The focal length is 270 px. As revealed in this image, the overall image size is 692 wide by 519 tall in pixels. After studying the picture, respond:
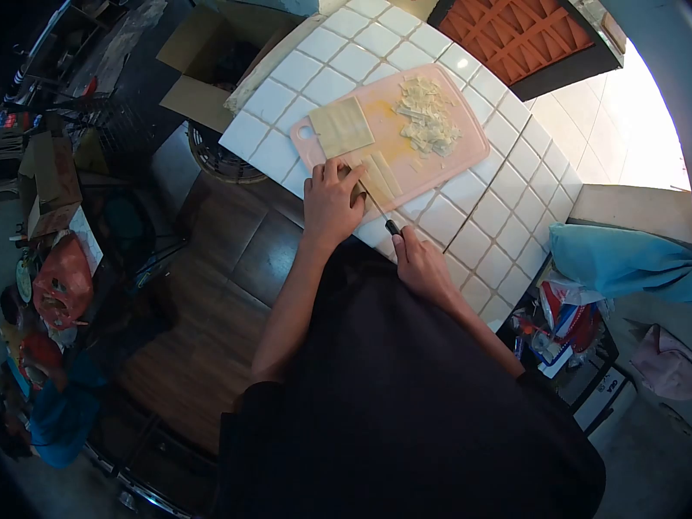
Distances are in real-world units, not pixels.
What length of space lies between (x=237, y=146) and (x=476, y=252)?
20.96 inches

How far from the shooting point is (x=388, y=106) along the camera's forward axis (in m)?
0.44

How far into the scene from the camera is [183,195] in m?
1.37

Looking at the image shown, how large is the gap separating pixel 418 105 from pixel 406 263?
12.01 inches

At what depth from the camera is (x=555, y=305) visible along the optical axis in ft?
1.79

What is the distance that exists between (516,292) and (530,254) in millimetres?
98

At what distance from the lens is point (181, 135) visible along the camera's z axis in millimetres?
1263

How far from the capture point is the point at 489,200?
0.49 metres

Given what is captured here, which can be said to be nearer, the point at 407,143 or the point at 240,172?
the point at 407,143

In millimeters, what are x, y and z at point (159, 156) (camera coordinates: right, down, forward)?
(-1227, -672, 1333)

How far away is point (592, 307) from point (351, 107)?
105.0cm

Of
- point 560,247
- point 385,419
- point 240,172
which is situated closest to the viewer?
point 385,419

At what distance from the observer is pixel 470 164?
471 millimetres

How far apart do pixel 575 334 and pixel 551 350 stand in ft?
0.43

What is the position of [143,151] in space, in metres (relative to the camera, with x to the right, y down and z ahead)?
(-1.424, -0.752, 1.340)

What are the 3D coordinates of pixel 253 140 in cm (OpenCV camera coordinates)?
(-18.1, -22.8, 45.3)

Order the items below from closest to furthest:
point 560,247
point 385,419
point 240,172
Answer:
point 385,419 → point 560,247 → point 240,172

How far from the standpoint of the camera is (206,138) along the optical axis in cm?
88.3

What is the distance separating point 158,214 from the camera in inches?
56.50

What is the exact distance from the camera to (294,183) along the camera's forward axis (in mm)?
477

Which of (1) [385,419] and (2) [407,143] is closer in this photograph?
(1) [385,419]

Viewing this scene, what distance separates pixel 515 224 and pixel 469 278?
0.17 meters

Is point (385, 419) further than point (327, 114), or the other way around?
point (327, 114)
